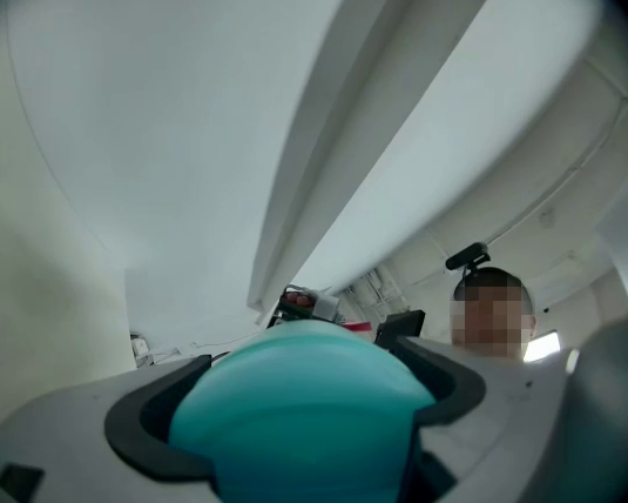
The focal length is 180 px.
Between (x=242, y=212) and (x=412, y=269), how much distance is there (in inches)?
85.43

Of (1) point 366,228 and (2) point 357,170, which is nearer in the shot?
(2) point 357,170

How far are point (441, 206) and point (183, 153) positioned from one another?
5.262 feet

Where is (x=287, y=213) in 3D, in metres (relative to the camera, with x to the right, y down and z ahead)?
(-0.109, -0.156, 0.707)

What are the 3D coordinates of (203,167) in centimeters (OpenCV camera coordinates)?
(-26.5, -20.8, 36.3)

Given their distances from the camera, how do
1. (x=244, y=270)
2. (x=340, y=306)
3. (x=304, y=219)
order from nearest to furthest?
(x=304, y=219)
(x=244, y=270)
(x=340, y=306)

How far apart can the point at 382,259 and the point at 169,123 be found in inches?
84.49

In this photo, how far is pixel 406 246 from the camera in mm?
2104

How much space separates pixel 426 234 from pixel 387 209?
1467mm

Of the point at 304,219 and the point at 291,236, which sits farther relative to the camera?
the point at 291,236

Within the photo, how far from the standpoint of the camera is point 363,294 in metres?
2.836

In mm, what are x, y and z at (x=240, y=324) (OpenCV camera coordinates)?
(-865, 870, 1889)

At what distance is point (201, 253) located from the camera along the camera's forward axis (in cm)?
63.1

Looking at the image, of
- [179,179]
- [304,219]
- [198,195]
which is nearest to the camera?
[179,179]

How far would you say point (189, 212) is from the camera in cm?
44.4

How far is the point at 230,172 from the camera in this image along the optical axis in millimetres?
418

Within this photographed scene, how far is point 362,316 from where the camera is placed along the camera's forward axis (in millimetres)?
2965

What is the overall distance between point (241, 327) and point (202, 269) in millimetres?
1514

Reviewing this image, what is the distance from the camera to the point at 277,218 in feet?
2.319

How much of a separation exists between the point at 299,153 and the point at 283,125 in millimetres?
111

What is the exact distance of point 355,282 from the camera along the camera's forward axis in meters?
2.927

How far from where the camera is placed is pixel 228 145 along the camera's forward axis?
0.354 metres

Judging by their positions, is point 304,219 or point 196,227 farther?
point 304,219
